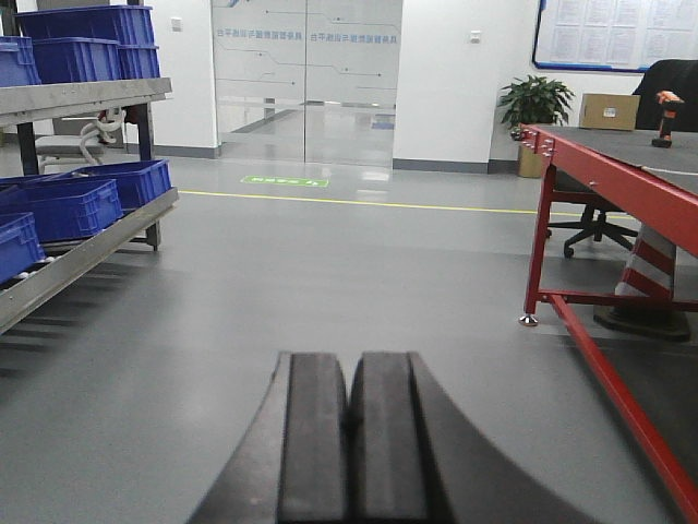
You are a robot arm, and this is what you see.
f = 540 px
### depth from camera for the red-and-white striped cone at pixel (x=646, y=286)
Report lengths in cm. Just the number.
219.3

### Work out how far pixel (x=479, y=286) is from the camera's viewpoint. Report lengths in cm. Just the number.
262.3

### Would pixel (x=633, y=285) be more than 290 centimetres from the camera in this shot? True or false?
false

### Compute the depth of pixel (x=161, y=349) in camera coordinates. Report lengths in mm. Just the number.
1947

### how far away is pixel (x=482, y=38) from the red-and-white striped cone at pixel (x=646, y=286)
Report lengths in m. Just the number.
3.546

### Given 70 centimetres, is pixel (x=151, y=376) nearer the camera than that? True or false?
false

